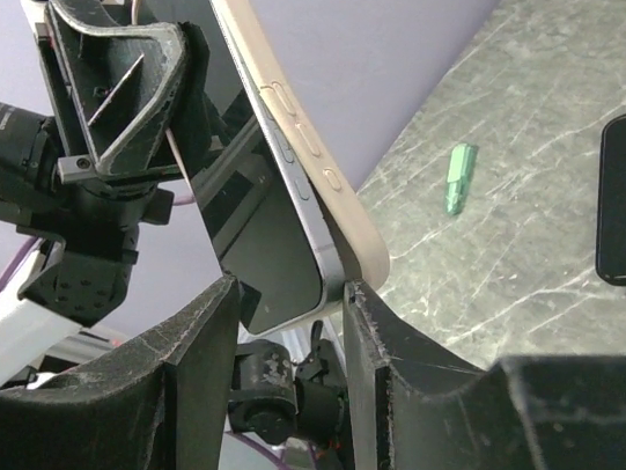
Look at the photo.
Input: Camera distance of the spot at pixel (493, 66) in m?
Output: 0.605
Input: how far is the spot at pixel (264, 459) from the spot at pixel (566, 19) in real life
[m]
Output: 0.636
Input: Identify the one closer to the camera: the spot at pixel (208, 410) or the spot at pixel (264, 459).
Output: spot at pixel (208, 410)
